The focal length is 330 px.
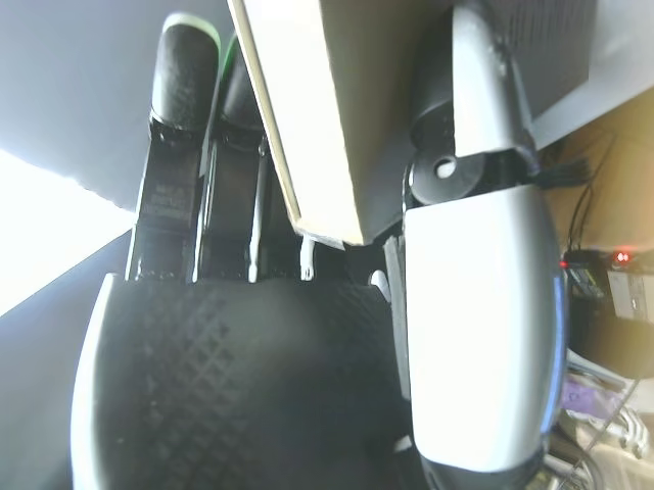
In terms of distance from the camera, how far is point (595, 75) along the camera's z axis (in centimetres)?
38.2

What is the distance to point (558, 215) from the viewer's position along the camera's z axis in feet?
2.48

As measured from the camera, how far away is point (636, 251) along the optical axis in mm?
603

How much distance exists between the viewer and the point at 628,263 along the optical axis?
24.15 inches
